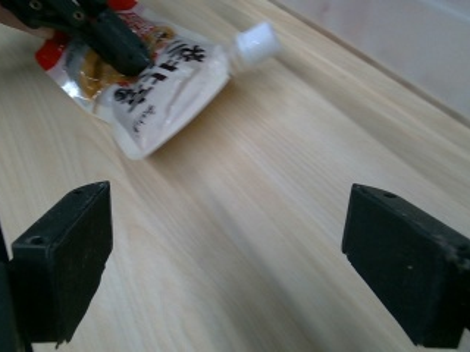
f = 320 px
1. How about the white cap @ x=257, y=44, does it exceed 1.9 in across?
No.
2. Camera-to-white cap @ x=257, y=44 range?
6.5 in.
